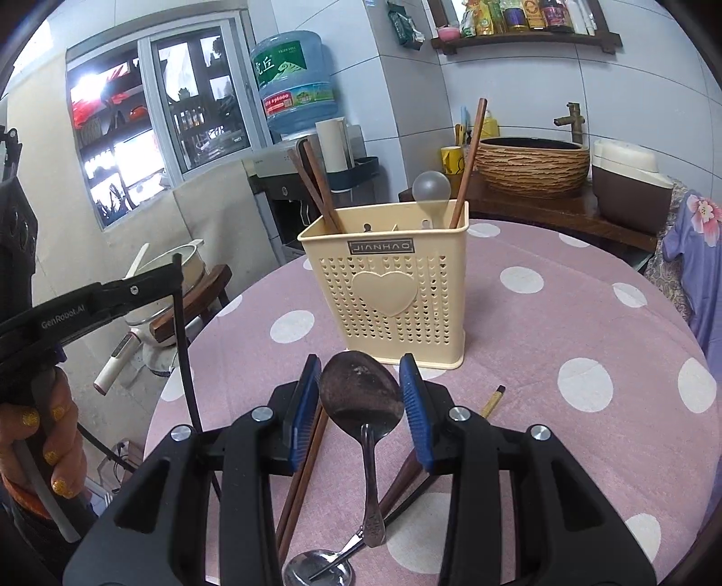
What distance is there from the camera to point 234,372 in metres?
0.337

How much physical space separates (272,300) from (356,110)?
0.781 meters

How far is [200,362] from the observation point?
1.203 feet

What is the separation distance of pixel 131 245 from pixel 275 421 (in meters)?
1.036

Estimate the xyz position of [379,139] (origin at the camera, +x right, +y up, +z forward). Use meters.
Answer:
(0.070, 0.534, 0.864)

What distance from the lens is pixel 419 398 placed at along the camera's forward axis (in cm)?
8.8

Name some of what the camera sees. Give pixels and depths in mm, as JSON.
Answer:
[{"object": "cream utensil holder", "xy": [392, 289], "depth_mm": 233}, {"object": "gold-tipped chopstick", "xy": [494, 397], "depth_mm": 226}, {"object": "metal spoon", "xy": [361, 392], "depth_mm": 106}, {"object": "pale spoon", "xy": [431, 187], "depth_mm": 238}]

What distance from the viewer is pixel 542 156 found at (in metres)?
0.515

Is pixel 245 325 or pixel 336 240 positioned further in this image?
pixel 245 325

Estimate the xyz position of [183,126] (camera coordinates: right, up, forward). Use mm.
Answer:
(-714, 673, 809)

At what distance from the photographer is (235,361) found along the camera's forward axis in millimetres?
354

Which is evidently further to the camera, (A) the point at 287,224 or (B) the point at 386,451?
(A) the point at 287,224

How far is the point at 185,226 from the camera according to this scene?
858mm

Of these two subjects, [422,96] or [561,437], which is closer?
[561,437]

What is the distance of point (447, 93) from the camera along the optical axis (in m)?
0.925

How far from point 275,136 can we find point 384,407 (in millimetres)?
1216

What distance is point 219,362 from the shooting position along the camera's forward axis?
0.359m

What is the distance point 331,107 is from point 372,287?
869mm
